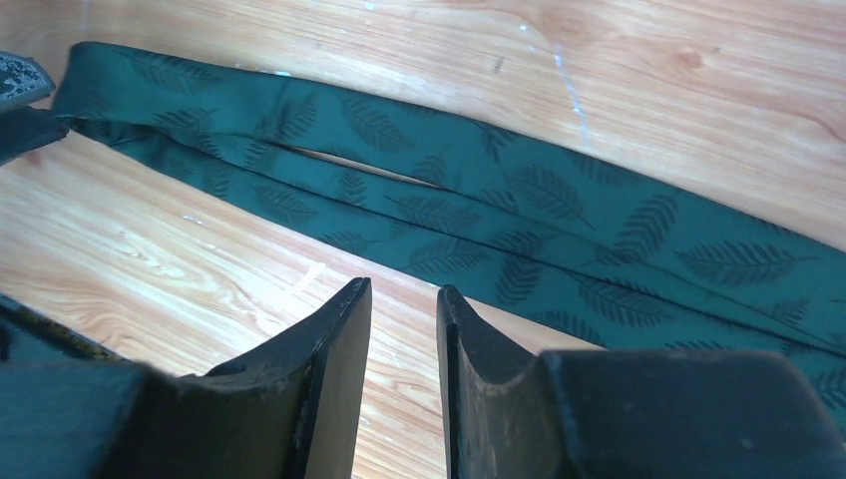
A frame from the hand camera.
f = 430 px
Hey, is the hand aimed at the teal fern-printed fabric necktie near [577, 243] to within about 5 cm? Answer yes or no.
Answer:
no
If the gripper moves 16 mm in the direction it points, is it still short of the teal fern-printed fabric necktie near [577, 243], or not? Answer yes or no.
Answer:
yes
